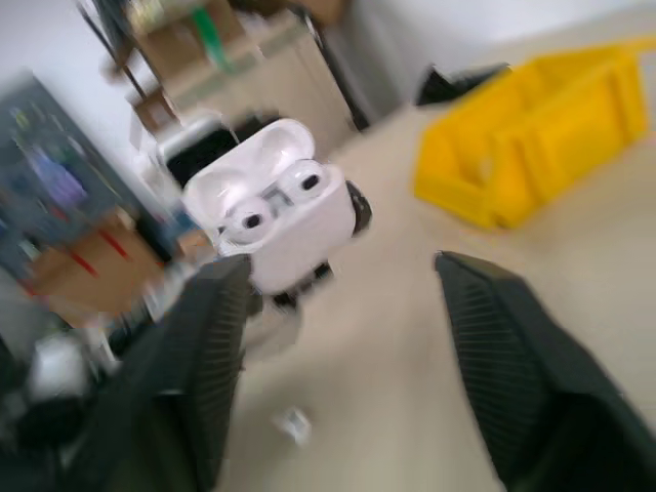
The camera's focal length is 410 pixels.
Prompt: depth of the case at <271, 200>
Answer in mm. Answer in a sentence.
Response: Relative to the camera, the case at <271, 200> sits at a depth of 171 mm.

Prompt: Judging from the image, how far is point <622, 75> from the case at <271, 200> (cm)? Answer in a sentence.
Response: In the real scene, point <622, 75> and the case at <271, 200> are separated by 34.0 cm, point to point.

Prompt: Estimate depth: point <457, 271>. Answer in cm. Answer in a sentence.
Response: From where the picture was taken, point <457, 271> is about 9.0 cm away.

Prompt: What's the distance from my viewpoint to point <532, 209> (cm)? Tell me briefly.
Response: The z-distance from the camera to point <532, 209> is 35.7 cm.

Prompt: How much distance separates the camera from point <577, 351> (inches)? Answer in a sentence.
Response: Relative to the camera, point <577, 351> sits at a depth of 2.5 in.

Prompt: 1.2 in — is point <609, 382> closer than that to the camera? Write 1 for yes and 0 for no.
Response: 0

